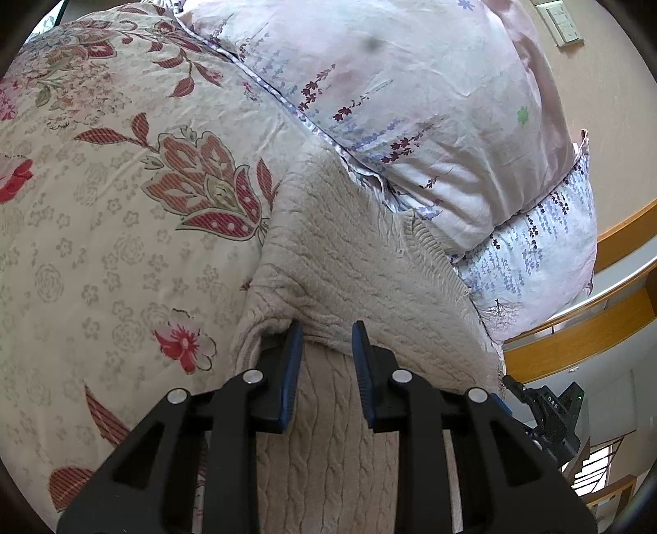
- the lavender-print pillows near (410, 102) depth (cm): 18.5
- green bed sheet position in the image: Not in frame.
- point (147, 362) / point (320, 237) distance (cm): 11.8
